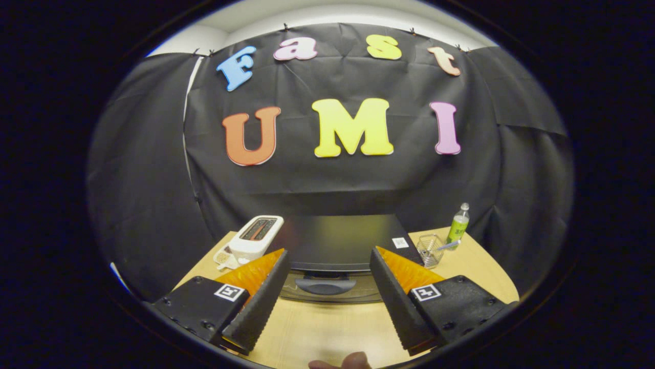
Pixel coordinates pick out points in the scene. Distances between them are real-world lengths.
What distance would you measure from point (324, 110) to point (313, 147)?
19.9 cm

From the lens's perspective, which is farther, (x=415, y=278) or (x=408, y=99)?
(x=408, y=99)

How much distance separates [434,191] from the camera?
0.69 m

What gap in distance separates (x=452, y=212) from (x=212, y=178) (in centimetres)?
126.6

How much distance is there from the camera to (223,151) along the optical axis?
2.266 feet

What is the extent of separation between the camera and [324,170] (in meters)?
0.70

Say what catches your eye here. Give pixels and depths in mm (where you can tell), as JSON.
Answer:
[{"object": "wooden table", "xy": [327, 328]}, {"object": "clear glass cup", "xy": [430, 249]}, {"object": "door handle", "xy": [325, 285], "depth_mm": 230}, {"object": "black toaster oven", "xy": [337, 241], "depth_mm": 341}, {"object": "white slot toaster", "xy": [256, 237], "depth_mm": 401}, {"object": "green-labelled bottle", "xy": [459, 225], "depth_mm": 426}]

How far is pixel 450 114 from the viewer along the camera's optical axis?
1.946 ft

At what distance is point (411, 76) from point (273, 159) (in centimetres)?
84.6

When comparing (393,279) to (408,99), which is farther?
(408,99)

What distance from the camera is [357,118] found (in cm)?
65.9

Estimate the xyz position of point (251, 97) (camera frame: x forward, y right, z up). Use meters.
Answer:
(0.636, -0.396, 0.531)

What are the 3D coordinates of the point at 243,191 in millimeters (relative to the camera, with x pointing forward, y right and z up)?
(724, -418, -1)

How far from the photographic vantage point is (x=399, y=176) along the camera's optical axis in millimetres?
686

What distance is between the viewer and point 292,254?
0.30m

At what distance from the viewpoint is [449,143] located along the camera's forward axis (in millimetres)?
632

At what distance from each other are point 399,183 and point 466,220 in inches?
13.72
